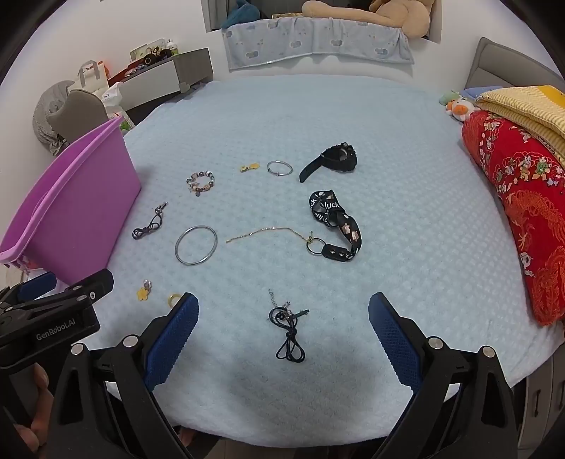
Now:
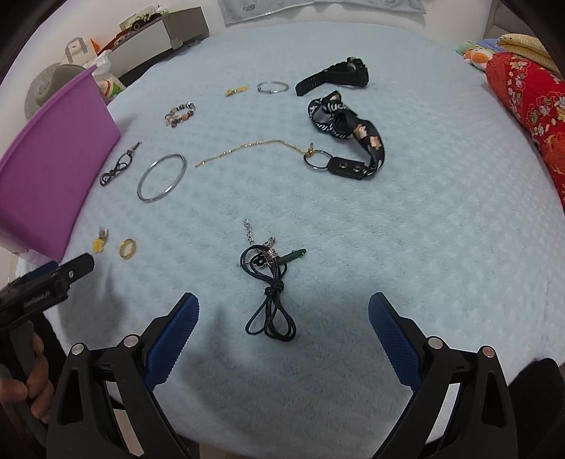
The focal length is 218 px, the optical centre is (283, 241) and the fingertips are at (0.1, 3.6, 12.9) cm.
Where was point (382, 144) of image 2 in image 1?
[360, 236]
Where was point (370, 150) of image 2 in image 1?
[351, 241]
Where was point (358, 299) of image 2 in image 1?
[340, 339]
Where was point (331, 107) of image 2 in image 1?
[327, 205]
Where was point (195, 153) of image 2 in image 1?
[223, 229]
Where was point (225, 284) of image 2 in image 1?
[259, 331]
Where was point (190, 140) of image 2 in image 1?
[216, 215]
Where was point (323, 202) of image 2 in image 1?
[319, 278]
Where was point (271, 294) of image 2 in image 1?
[290, 336]
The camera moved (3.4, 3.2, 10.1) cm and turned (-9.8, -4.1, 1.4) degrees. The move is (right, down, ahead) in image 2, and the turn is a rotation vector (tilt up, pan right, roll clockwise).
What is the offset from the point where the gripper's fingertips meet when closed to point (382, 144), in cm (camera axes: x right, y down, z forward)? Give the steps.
Same point in image 1: (360, 236)
Lens distortion: too large to triangulate
Depth by eye ≈ 16.9 cm
Right of the camera ≈ 9.0 cm
Down from the camera ≈ -8.7 cm
From the fingertips = (right, down, depth) - fingertips = (9.0, -8.7, 16.9) - (0.1, 3.6, 12.9) = (8.9, -12.3, 4.0) cm
Is that point where the fingertips would close? no
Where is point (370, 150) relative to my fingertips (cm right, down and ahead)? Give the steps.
Same point in image 1: (351, 241)
Lens distortion: too large to triangulate
Depth by eye ≈ 16.5 cm
Right of the camera ≈ 7.5 cm
Down from the camera ≈ -7.8 cm
From the fingertips = (right, down, depth) - fingertips = (7.5, -7.8, 16.5) - (0.1, 3.6, 12.9) = (7.4, -11.4, 3.6) cm
Is that point where the fingertips would close? no
